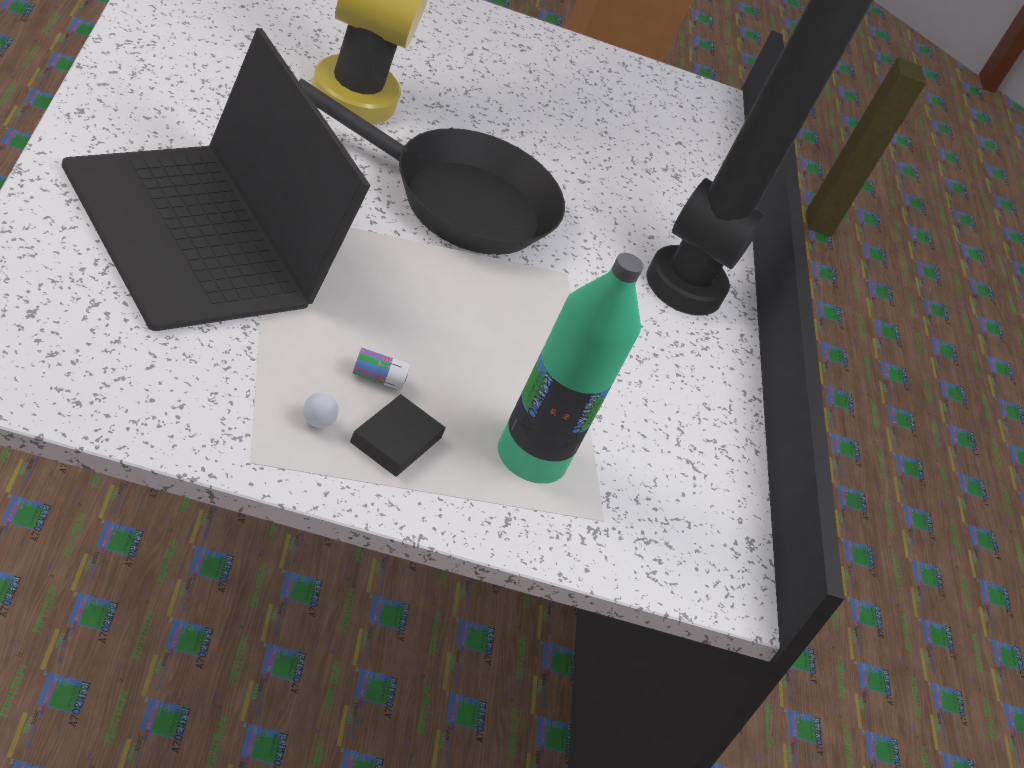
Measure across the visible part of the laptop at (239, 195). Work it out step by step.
Real span: about 30.0 cm
Edge pixels: (121, 276), (333, 133)
Span in pixels = sqrt((333 - 121)^2 + (276 - 133)^2) = 256 px
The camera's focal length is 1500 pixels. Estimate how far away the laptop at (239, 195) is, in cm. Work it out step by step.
Depth = focal length * real span / span in pixels = 1500 * 30.0 / 256 = 175.8 cm
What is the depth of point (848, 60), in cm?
447.7
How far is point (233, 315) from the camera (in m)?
1.763
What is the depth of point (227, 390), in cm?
169.0
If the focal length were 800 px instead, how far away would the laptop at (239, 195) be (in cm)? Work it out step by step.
Depth = focal length * real span / span in pixels = 800 * 30.0 / 256 = 93.8 cm
